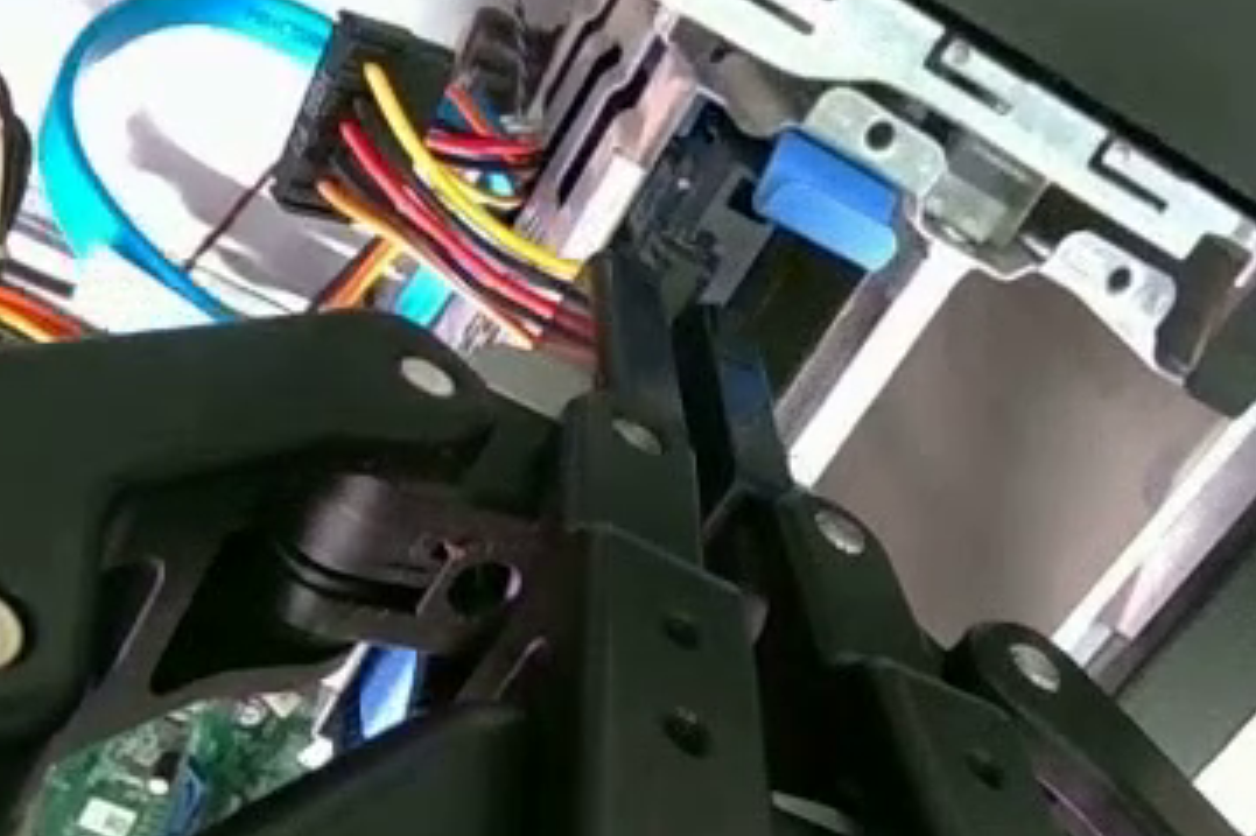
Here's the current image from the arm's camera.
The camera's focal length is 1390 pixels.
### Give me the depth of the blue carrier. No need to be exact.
About 16 centimetres

